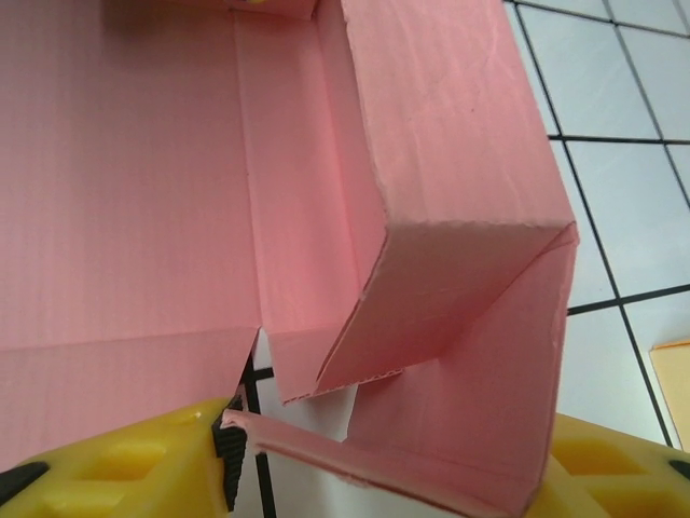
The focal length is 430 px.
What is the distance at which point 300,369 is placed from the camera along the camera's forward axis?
0.154 metres

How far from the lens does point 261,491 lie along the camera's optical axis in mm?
139

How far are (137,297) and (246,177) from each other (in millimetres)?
60

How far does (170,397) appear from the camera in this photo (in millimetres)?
136

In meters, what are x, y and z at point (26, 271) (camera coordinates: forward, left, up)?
(0.131, 0.099, -0.002)

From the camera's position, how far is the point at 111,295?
0.455 feet

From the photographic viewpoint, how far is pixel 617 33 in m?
0.314

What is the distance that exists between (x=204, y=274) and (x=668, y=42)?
0.401m

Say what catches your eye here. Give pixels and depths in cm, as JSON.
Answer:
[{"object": "box", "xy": [130, 183], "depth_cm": 15.1}]

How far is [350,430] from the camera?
0.151 metres

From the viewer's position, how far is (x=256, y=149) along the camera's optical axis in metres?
0.172

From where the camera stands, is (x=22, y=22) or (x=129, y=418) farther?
(x=22, y=22)

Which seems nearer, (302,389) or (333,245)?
(302,389)

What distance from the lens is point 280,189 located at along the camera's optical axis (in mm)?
171

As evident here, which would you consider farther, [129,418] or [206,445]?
[129,418]

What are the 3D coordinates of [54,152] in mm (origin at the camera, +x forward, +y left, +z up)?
(144, 99, 38)

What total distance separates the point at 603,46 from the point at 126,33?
0.306 m

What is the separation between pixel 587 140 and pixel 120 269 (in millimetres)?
266
